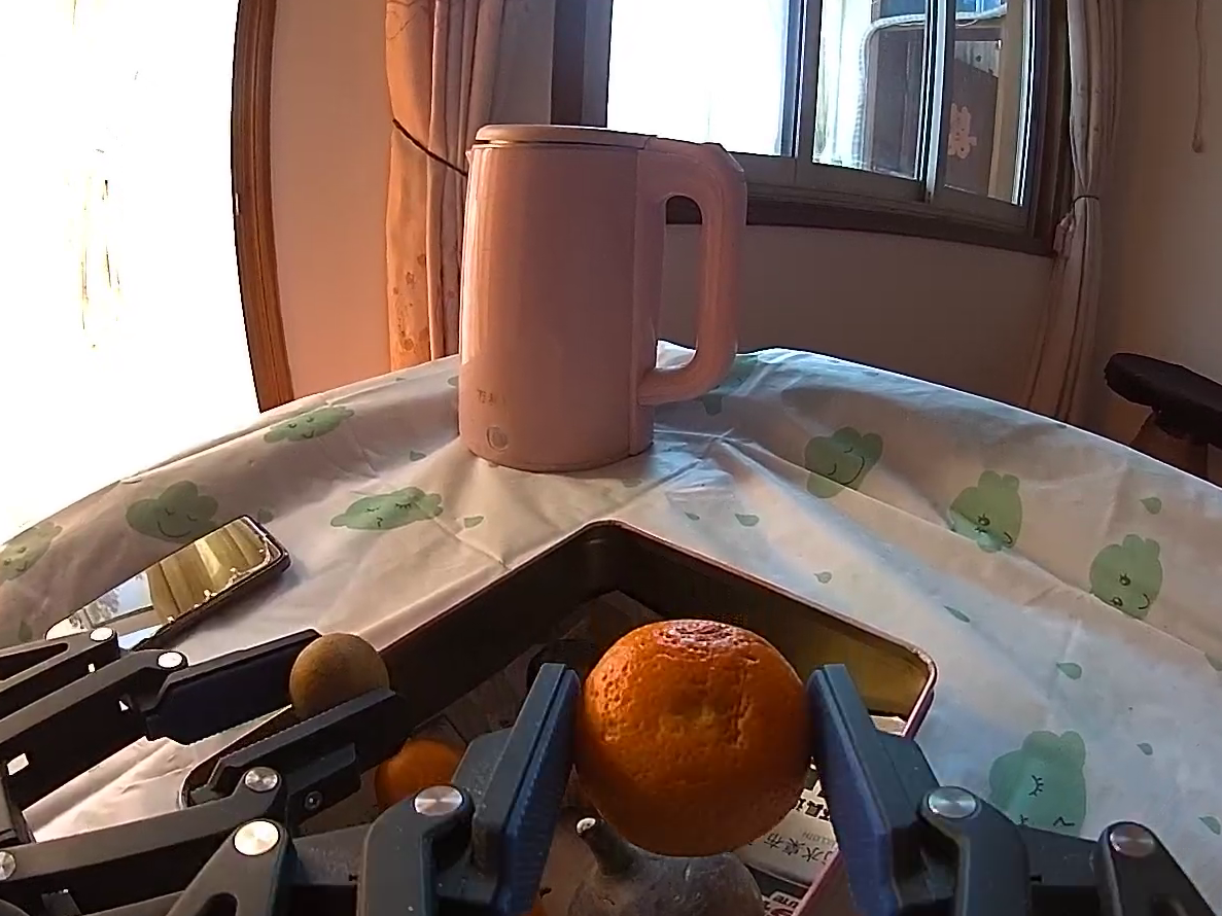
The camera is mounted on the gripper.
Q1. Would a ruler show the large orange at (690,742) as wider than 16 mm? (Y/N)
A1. Y

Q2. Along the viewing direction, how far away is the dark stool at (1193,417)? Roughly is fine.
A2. 1393 mm

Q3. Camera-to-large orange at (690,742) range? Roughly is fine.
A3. 98 mm

